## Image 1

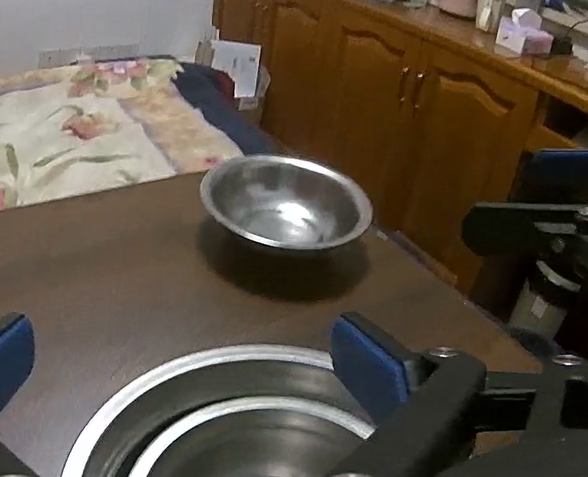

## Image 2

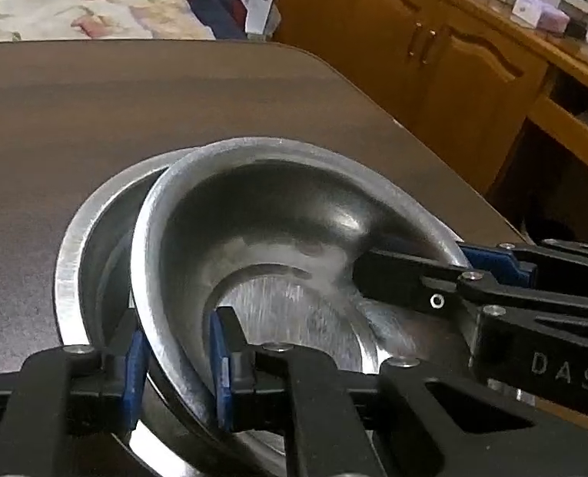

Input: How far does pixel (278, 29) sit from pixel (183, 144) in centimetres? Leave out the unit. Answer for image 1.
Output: 99
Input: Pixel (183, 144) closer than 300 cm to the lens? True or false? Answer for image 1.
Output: true
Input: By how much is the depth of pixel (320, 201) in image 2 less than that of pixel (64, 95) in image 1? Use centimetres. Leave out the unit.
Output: 106
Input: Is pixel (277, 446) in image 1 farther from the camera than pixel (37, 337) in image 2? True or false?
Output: true
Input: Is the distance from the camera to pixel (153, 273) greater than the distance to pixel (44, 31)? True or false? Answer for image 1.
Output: false
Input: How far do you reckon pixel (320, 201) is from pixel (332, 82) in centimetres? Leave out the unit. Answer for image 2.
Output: 31
